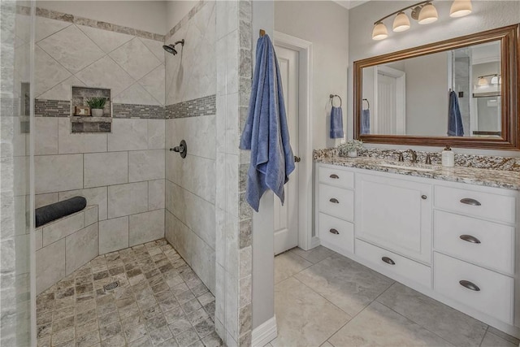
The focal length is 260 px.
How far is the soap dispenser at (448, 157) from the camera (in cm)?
222.9
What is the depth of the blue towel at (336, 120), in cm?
283.2
